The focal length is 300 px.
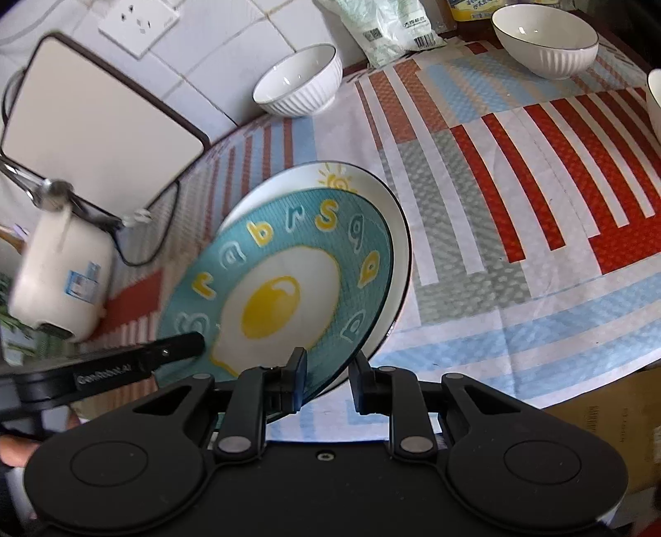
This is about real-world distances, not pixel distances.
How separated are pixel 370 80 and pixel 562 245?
0.293 metres

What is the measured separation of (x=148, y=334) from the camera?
388mm

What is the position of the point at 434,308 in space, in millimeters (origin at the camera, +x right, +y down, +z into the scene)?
(78, 16, 207)

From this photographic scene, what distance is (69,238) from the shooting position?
1.426ft

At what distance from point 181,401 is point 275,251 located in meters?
0.159

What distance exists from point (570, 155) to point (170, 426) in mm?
303

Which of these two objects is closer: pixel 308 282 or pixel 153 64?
pixel 308 282

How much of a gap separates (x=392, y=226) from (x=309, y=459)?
5.33 inches

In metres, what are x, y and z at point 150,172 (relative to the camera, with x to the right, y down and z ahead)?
(-0.305, -0.200, 0.447)

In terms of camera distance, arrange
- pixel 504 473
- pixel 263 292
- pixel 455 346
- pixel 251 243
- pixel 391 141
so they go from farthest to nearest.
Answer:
1. pixel 391 141
2. pixel 251 243
3. pixel 263 292
4. pixel 455 346
5. pixel 504 473

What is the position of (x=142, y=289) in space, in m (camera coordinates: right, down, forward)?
(-0.296, 0.005, 0.435)

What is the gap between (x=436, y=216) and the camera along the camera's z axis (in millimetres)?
226

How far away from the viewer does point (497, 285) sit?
188mm

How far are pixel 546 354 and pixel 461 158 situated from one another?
17.2 centimetres

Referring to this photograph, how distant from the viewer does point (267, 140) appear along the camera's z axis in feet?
1.224

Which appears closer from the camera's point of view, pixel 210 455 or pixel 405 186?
pixel 210 455

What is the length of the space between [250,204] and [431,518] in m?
0.252

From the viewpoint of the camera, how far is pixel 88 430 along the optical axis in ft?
0.162

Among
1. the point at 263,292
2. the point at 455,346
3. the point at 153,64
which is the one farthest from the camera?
the point at 153,64

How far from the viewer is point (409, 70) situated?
288mm

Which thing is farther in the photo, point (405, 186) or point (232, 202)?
point (232, 202)

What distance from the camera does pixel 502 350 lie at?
0.568 ft

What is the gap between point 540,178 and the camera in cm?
18.7
